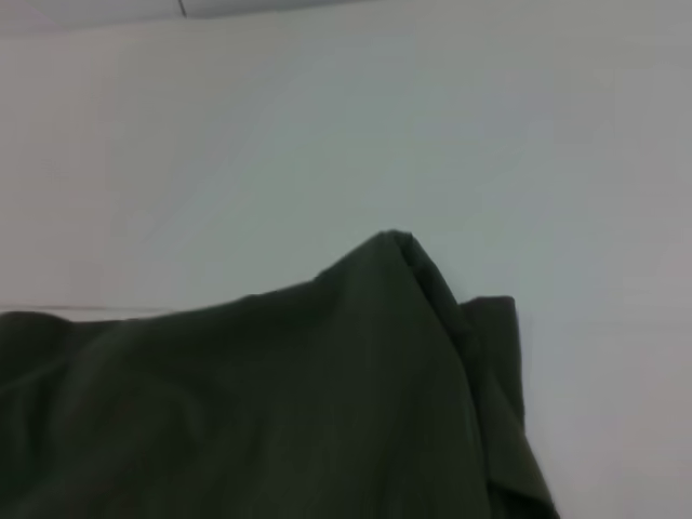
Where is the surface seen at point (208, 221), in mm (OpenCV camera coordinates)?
(-109, -30, 494)

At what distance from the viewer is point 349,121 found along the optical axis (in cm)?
59.1

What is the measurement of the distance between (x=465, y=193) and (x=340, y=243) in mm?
98

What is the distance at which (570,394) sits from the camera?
0.310 metres

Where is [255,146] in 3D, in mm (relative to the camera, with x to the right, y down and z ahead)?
(-87, -102, 585)

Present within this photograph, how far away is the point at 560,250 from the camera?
393 mm

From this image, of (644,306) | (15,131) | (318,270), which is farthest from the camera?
(15,131)

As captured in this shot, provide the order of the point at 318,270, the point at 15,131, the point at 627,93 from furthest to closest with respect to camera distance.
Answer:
the point at 15,131, the point at 627,93, the point at 318,270

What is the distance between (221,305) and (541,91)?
1.131ft

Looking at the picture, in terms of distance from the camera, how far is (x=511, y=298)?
36.4cm

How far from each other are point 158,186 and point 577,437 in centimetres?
40.0

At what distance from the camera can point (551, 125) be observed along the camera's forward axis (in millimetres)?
517

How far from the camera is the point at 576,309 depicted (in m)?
0.351

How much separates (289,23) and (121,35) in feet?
0.894

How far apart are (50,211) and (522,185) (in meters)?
0.386

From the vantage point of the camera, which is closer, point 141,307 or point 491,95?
point 141,307

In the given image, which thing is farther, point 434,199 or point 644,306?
point 434,199

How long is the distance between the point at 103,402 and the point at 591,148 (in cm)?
36.8

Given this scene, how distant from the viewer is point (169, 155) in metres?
0.604

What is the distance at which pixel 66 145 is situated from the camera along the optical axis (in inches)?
26.22

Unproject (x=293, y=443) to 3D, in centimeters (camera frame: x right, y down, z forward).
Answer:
(-2.9, 8.8, 31.5)

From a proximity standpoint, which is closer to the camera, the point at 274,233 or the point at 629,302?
the point at 629,302

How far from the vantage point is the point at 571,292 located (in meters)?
0.363
